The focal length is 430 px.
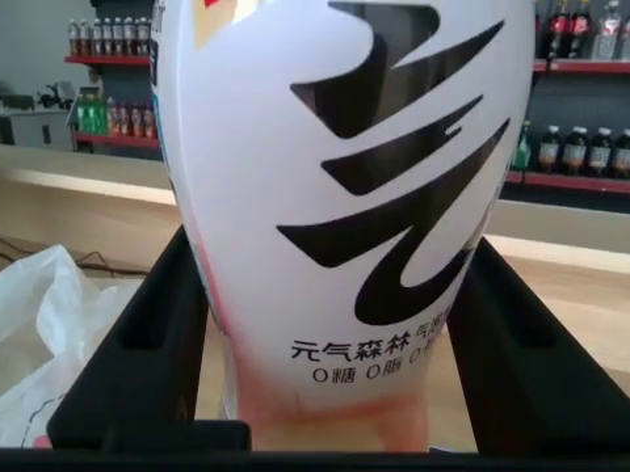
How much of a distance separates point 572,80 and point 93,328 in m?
1.946

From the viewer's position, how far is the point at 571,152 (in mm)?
1615

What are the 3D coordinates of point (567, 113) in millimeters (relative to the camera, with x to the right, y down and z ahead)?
(1013, -494, 1767)

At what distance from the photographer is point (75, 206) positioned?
0.596 meters

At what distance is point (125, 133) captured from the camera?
2.055m

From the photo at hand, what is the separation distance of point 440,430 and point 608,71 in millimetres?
1718

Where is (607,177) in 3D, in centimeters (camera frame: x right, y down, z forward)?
(105.5, -21.2, 159.9)

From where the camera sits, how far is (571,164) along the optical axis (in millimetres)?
1627

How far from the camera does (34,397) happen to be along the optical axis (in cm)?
30.5

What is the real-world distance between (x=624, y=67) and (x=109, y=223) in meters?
1.760

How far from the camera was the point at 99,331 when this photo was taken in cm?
33.2

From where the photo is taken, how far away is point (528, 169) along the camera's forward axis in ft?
5.610

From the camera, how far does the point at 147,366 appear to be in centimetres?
7.3

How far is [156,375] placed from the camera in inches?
2.82

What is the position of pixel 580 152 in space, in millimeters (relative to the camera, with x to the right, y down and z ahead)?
(965, -304, 1603)
